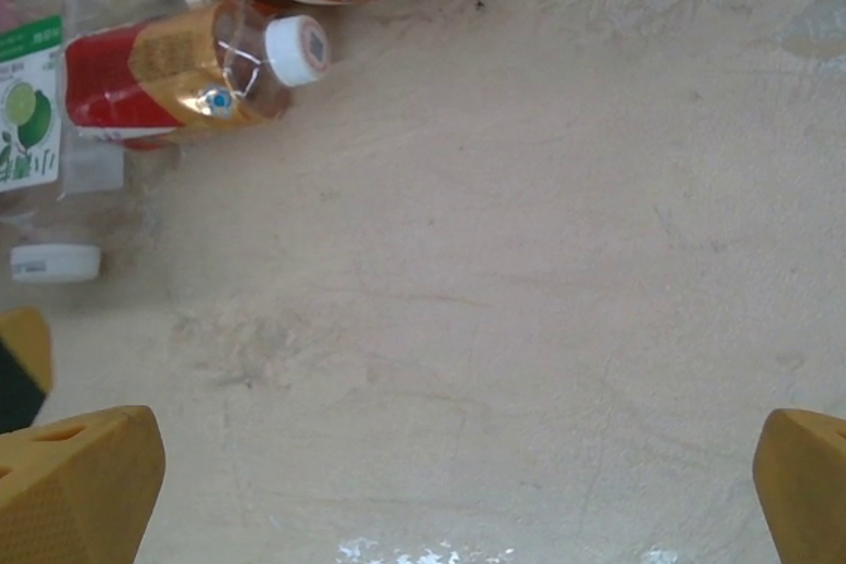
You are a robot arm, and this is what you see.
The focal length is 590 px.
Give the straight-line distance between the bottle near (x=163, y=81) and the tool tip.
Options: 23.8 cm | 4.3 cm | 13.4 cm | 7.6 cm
23.8 cm
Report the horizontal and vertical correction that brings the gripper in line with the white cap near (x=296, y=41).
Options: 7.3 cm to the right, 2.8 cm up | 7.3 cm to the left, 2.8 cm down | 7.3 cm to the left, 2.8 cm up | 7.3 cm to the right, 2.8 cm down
7.3 cm to the left, 2.8 cm up
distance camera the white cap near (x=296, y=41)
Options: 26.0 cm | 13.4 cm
26.0 cm
